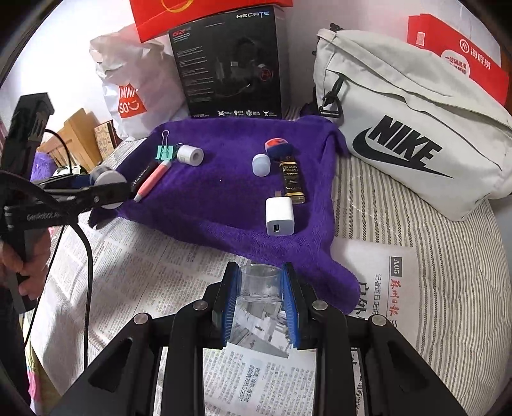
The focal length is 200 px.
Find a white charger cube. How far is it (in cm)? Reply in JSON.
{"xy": [280, 220], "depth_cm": 17.8}
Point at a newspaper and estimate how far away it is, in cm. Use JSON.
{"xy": [144, 270], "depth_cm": 19.2}
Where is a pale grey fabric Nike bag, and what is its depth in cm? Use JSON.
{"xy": [415, 117], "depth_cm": 15.4}
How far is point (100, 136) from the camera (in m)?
0.595
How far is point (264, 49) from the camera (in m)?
0.238
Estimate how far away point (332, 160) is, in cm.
21.7
